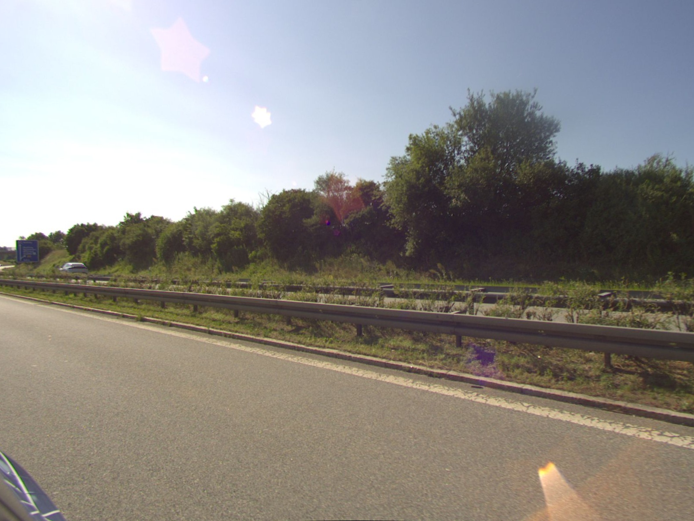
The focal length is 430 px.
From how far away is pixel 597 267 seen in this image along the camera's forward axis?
66.3 ft

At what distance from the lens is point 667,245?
18.9 meters

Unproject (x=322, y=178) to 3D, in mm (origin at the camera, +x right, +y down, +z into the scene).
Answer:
(-1978, -6413, 34728)

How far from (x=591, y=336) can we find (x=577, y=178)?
19734mm

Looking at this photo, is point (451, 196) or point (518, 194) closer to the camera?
point (518, 194)

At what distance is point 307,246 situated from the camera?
36872mm

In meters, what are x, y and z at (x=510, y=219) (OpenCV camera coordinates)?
(9.66, -2.38, 25.23)

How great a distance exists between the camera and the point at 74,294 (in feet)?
63.0

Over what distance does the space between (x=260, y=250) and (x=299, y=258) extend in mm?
6970

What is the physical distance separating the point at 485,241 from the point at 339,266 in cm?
1107

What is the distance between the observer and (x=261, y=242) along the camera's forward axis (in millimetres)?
43519

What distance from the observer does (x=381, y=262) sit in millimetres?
29851

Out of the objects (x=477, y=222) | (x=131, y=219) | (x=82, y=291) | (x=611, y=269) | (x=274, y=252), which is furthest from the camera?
(x=131, y=219)

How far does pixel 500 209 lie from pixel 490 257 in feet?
8.91

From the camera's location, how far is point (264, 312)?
29.7 ft

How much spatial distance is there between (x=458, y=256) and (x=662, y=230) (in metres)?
10.5

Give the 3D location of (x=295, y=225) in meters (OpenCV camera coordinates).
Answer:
(-4.46, -2.91, 37.56)

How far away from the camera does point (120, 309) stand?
13737 mm

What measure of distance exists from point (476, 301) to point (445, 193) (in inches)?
663

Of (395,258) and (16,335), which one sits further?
(395,258)

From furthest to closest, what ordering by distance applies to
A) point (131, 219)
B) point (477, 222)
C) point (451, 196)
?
point (131, 219) > point (477, 222) > point (451, 196)

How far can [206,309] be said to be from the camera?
39.1 feet

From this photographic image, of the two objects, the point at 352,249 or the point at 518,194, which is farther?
the point at 352,249
